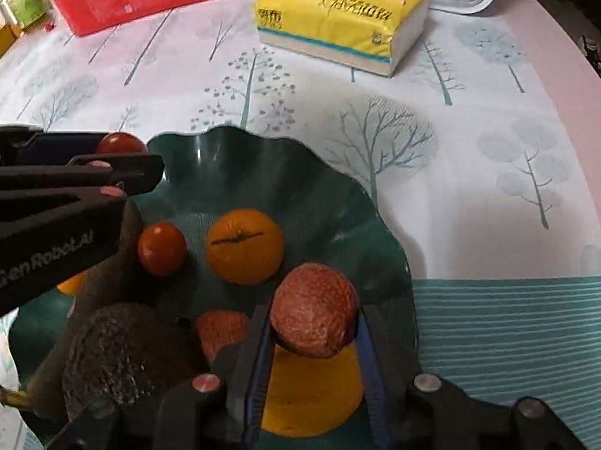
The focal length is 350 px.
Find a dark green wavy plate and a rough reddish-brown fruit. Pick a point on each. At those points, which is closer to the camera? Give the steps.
Dark green wavy plate: pixel (256, 168), depth ≈ 20.7 cm
Rough reddish-brown fruit: pixel (315, 309), depth ≈ 10.3 cm
Depths: 10.3 < 20.7
Closer: rough reddish-brown fruit
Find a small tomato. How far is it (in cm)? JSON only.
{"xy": [162, 248], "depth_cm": 17.4}
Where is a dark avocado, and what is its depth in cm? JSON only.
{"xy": [117, 358], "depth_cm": 11.2}
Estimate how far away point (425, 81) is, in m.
0.266
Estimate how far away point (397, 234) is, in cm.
20.1
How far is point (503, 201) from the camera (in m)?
0.208
